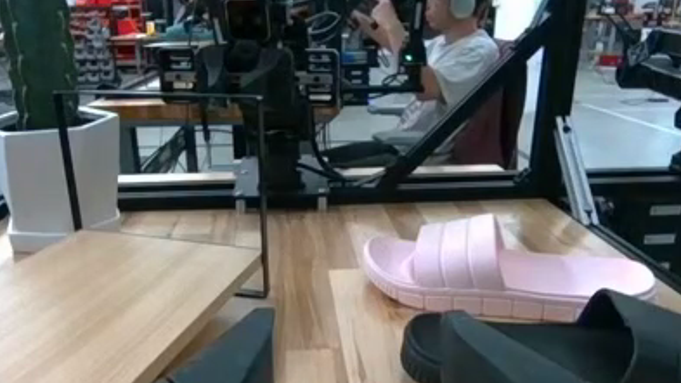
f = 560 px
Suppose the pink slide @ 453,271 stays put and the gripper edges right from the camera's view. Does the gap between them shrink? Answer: Yes.
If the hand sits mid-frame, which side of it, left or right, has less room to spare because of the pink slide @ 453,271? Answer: Right.
